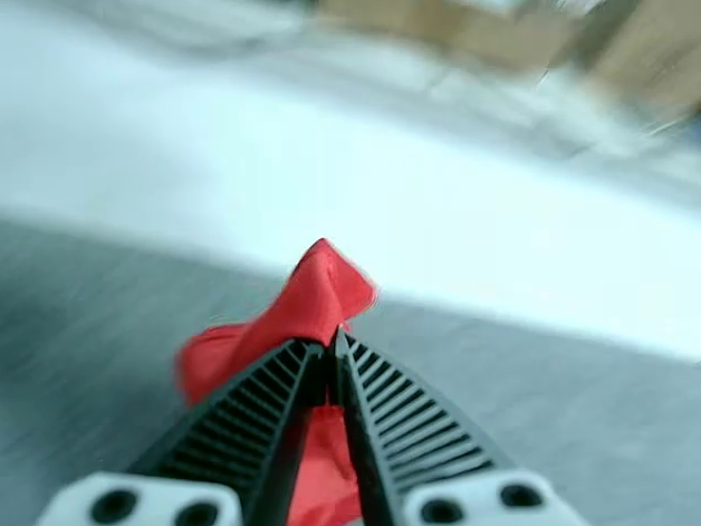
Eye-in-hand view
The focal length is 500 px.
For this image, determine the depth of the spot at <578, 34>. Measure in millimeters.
Roughly 368 mm.

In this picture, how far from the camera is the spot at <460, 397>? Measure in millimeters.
Roughly 494 mm.

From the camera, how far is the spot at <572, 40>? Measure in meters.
Roughly 0.372 m.

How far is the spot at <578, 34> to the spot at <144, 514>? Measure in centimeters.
Roughly 40.9 cm.

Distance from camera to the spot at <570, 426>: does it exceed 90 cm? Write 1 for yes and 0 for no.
0

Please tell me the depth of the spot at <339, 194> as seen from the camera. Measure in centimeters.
Roughly 45.8 cm.

